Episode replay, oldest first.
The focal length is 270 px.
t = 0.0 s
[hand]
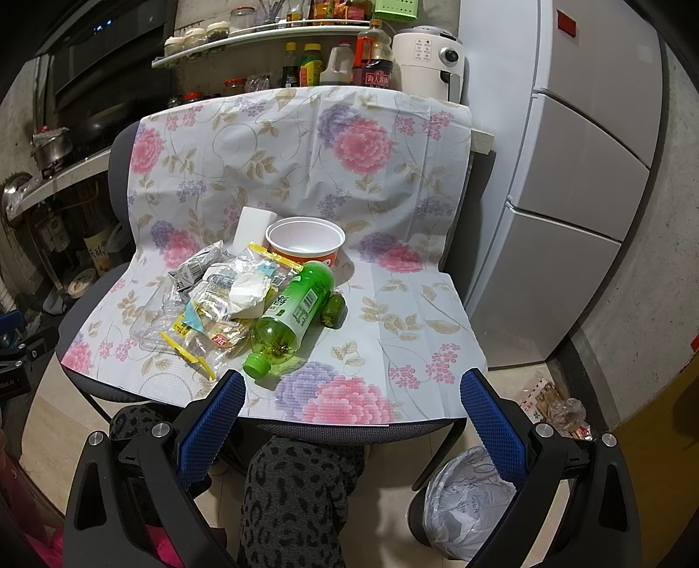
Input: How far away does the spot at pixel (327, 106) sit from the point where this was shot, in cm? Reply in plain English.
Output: Roughly 42.0 cm from the viewpoint.
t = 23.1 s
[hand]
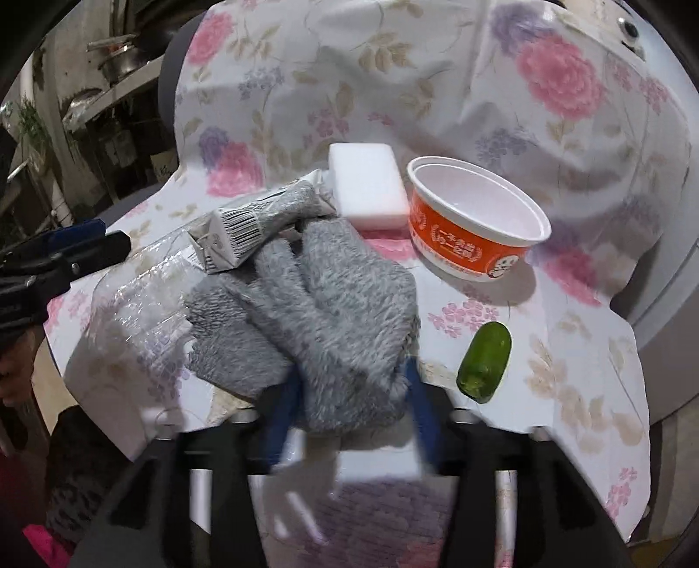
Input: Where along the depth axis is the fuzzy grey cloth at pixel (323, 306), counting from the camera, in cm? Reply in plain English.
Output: Estimated at 13.5 cm.
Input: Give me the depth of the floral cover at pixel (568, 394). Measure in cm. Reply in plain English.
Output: I'd say 15.8 cm.
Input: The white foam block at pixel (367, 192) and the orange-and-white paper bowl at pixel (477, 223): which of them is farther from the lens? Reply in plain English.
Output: I think the white foam block.
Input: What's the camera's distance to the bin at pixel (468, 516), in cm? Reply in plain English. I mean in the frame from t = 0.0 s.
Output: Somewhere near 39.9 cm.
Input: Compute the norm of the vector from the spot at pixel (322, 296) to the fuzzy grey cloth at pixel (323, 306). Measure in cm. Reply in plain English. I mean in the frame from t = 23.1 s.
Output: 0.6 cm or so.
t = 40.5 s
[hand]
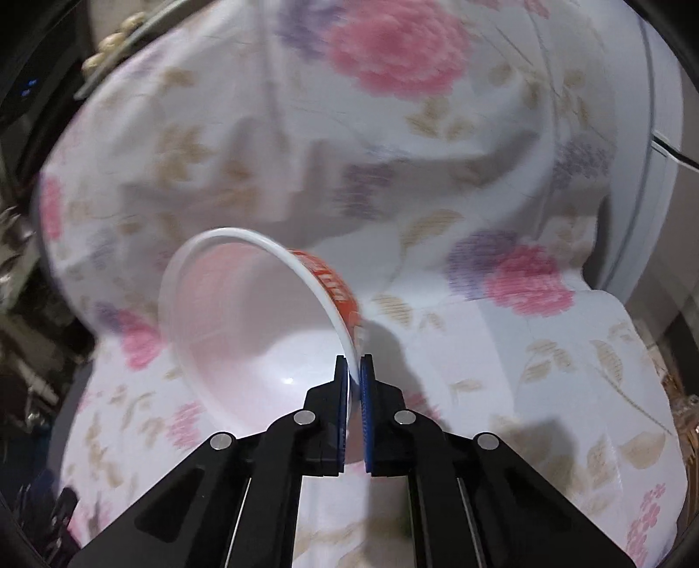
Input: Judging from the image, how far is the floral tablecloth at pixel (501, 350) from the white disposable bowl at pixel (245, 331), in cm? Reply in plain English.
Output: Somewhere around 19.7 cm.
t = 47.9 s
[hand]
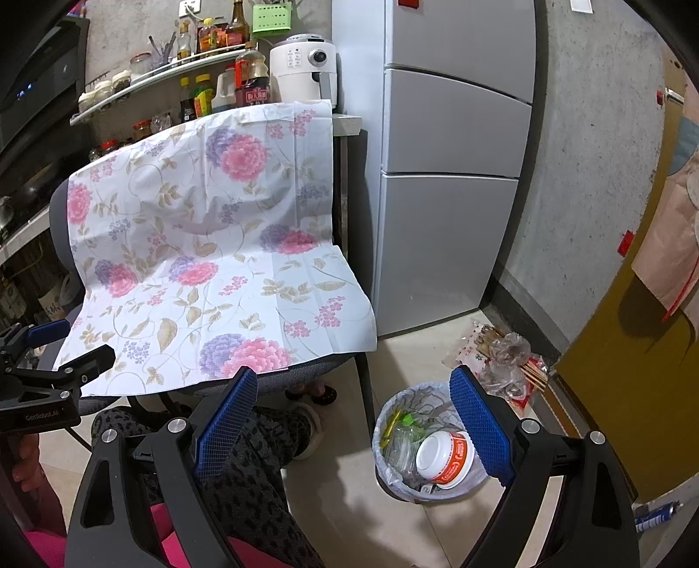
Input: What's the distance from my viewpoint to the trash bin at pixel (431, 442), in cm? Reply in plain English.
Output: 51.9 cm.
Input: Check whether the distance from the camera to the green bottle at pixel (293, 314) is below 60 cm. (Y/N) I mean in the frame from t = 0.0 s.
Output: Y
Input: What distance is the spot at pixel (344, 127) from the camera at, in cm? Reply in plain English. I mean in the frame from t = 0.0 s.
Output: The camera is 44.0 cm from the spot at pixel (344, 127).
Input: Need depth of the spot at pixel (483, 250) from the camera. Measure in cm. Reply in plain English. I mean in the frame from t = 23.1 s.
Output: I'd say 19.4 cm.
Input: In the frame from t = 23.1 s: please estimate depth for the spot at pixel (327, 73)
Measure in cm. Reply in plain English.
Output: Roughly 22.9 cm from the viewpoint.
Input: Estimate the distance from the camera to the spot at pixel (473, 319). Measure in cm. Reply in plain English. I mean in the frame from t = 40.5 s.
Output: 22.7 cm or so.
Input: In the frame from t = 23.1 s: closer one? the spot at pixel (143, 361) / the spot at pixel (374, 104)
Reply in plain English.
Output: The spot at pixel (143, 361) is closer to the camera.
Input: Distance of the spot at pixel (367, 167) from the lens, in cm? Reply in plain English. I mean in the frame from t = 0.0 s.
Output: Depth: 47.4 cm.
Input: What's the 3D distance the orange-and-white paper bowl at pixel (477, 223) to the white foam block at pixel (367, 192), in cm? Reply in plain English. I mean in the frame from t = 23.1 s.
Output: Roughly 11.6 cm.
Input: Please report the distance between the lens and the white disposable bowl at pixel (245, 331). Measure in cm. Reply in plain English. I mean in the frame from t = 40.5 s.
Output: 16.2 cm, roughly.
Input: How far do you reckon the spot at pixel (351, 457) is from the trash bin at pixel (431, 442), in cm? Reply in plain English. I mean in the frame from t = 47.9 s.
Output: Somewhere around 27.9 cm.
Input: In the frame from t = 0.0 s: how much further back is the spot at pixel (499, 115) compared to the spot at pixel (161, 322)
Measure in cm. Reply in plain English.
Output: Estimated 9.0 cm.
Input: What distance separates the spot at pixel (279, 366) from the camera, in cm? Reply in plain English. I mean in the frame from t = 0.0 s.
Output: 34.5 cm, roughly.
